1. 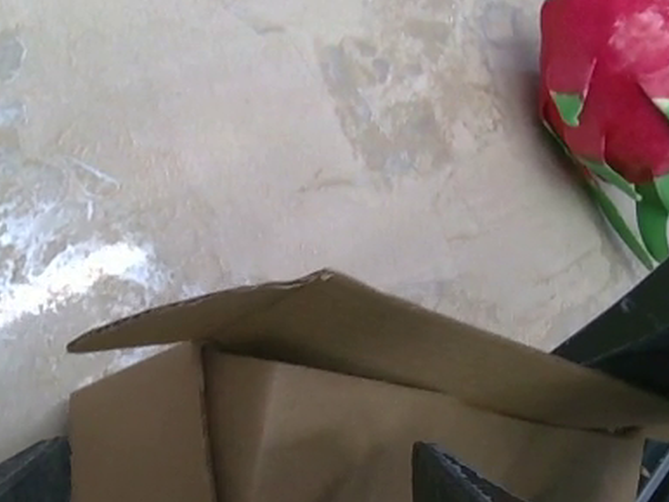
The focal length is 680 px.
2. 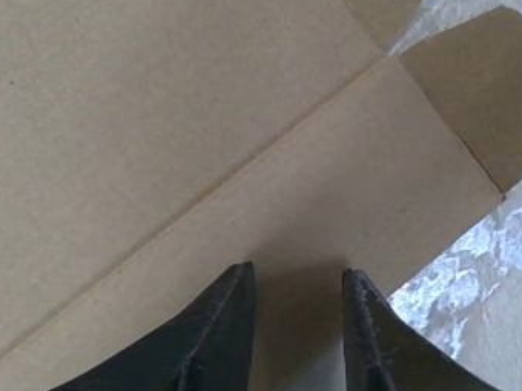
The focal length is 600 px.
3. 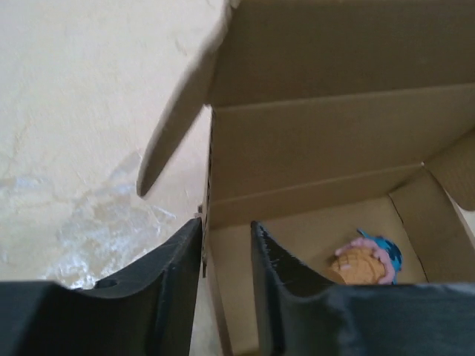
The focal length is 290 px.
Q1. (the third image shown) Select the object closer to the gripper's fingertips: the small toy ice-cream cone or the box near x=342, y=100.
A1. box

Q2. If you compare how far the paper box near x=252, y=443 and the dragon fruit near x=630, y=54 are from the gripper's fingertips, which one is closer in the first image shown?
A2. paper box

